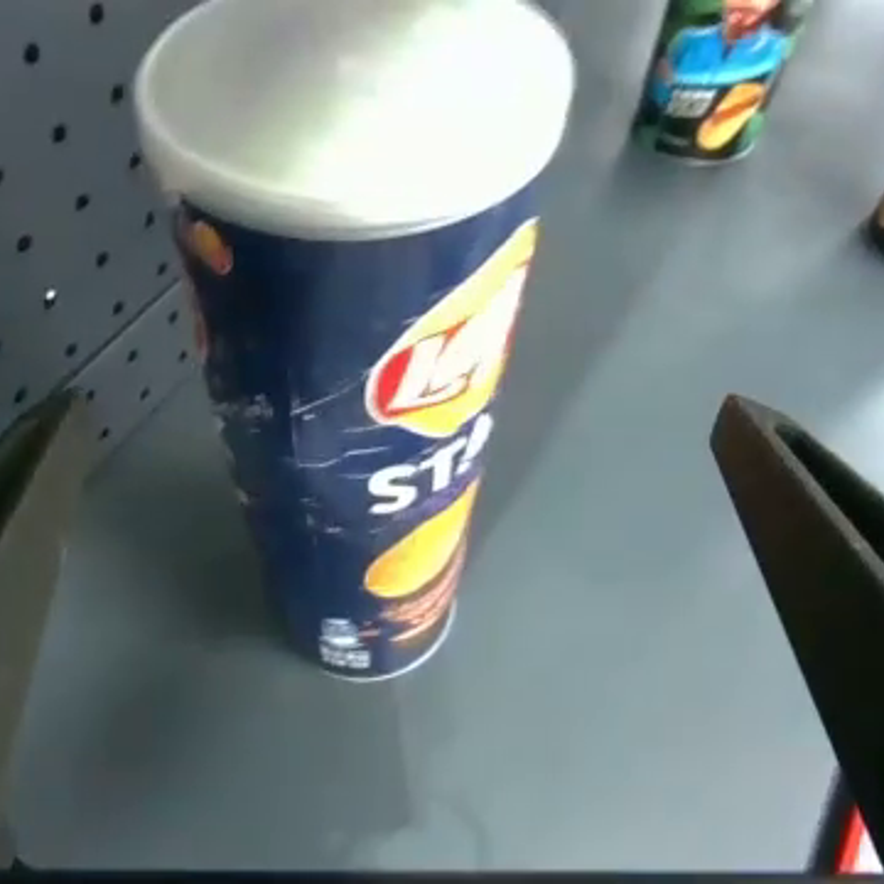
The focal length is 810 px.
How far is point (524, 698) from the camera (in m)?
0.282
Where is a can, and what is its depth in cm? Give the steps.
Location: (728, 38)
Edges: (653, 53), (774, 87)
Apparent span = √((774 - 653)² + (87 - 53)²) = 126 px
Actual span ≈ 6.4 cm
Distance = focal length × actual span / apparent span = 810 × 6.4 / 126 = 41.1 cm
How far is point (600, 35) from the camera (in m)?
0.533
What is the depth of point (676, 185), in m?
0.440
